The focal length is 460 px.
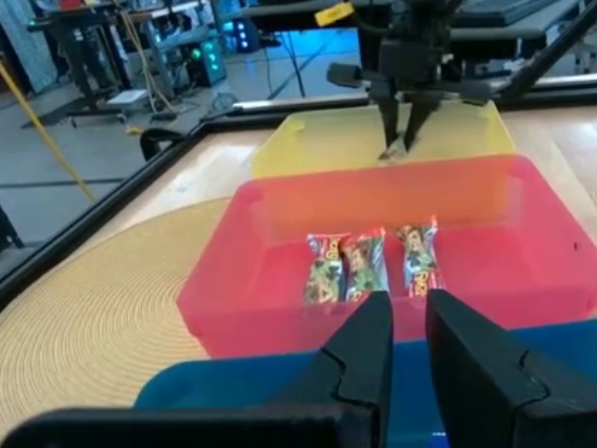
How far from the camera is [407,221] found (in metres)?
0.430

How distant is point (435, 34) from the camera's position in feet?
1.452

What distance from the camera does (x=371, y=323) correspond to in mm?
84

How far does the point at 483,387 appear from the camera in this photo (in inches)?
2.58

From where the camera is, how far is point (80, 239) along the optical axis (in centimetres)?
55.5

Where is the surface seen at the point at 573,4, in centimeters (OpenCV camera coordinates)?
(69.8, -55.9, 107.8)

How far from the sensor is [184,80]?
4633 mm

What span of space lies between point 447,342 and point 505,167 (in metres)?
0.349

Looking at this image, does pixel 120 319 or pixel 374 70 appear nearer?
pixel 120 319

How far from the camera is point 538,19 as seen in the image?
98.1 centimetres

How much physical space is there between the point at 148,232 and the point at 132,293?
11.6 centimetres

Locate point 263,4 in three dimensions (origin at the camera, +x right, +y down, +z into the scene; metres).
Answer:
(-0.094, -0.618, 1.320)

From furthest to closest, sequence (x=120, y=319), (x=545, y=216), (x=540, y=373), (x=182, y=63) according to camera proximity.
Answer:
(x=182, y=63), (x=120, y=319), (x=545, y=216), (x=540, y=373)

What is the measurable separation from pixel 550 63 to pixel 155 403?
2.313 feet

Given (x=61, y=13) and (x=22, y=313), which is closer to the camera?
(x=22, y=313)

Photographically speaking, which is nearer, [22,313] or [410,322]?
[410,322]

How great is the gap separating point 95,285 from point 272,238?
16.9 centimetres

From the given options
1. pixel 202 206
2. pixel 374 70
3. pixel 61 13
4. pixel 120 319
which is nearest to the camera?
pixel 120 319

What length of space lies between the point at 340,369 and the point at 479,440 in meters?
0.025

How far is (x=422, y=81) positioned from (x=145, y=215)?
36.2 cm

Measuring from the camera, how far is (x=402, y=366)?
228 mm

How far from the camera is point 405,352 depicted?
0.734 feet

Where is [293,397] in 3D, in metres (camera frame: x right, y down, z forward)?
(0.000, 0.023, 0.061)
